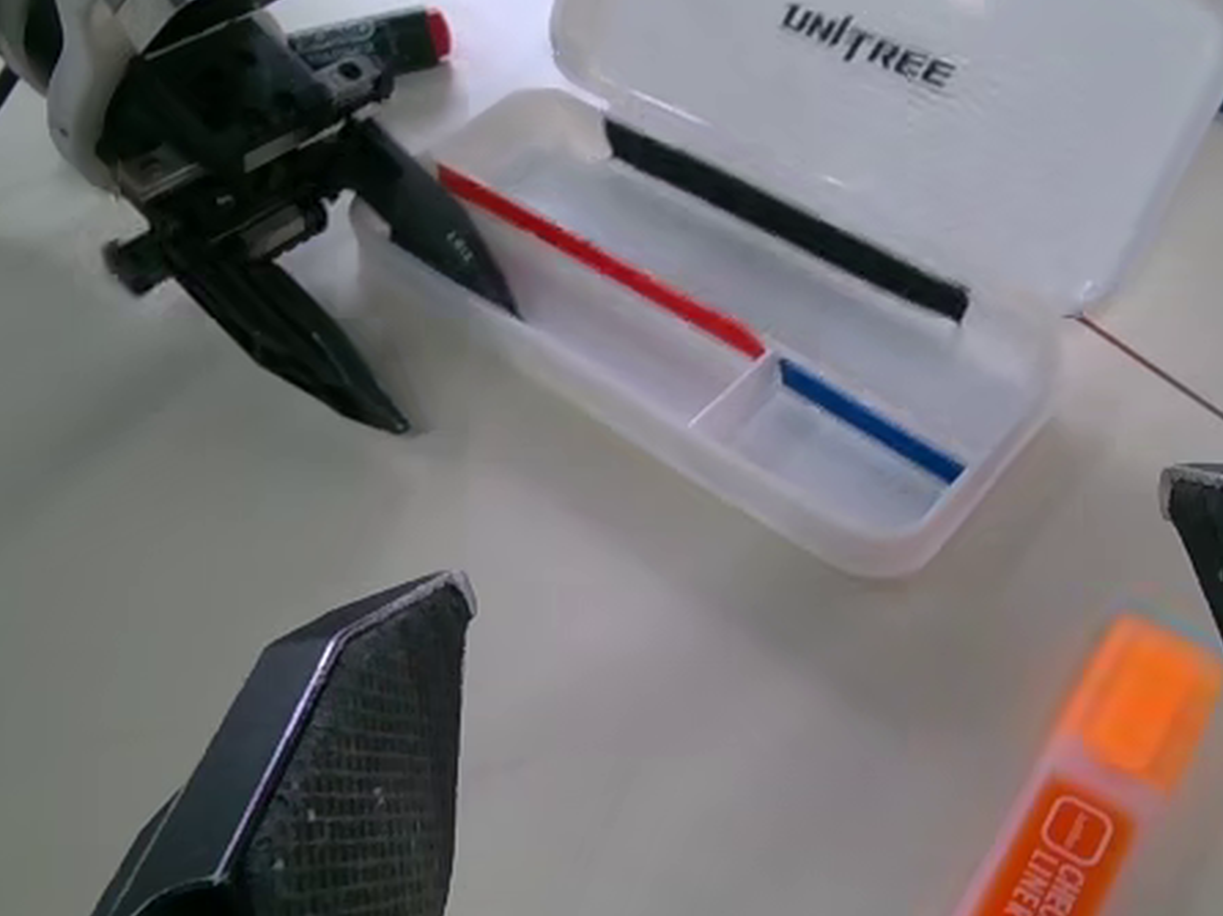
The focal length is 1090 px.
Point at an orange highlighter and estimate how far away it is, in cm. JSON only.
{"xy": [1131, 728], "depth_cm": 23.6}
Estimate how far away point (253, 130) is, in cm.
26.1
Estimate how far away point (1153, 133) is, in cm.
25.5
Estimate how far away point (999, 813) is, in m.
0.229
